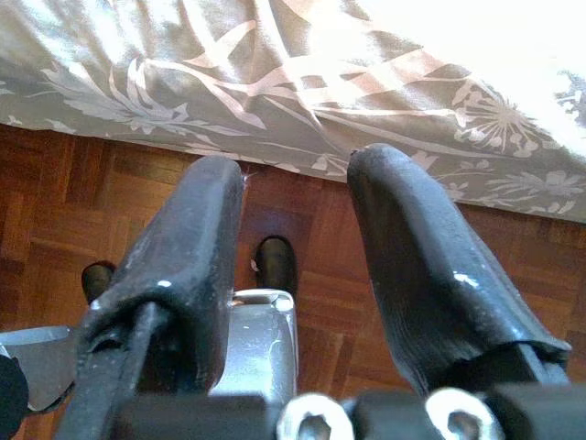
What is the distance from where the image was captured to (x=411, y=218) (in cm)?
6.6

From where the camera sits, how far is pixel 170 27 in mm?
255

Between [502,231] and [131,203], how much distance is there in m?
0.70

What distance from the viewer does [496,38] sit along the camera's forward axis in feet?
0.79

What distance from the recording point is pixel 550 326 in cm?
72.7

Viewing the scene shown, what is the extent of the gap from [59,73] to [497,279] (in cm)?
33.3

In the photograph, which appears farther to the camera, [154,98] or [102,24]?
[154,98]

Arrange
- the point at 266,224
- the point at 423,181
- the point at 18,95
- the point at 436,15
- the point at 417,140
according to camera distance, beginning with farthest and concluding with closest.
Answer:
the point at 266,224 > the point at 18,95 > the point at 417,140 > the point at 436,15 > the point at 423,181

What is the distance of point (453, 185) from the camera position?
1.348ft

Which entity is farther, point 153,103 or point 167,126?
point 167,126

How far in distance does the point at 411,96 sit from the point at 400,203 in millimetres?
218

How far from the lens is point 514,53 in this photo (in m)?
0.24

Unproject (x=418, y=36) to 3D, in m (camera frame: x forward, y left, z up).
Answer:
(0.240, -0.083, 0.117)

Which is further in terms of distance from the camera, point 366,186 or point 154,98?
point 154,98

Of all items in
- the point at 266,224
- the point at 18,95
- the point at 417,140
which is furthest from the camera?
the point at 266,224

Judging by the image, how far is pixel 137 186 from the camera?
0.68 m

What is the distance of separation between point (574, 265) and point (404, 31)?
2.278 feet

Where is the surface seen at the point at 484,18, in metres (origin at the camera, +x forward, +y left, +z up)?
(0.238, -0.125, 0.128)

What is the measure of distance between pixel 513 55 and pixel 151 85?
25.9 centimetres

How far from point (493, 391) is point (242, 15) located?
10.19 inches

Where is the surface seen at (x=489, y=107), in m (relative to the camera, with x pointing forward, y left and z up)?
(0.262, -0.141, 0.077)

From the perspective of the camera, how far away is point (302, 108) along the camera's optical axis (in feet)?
0.92

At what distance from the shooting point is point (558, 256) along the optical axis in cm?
70.2
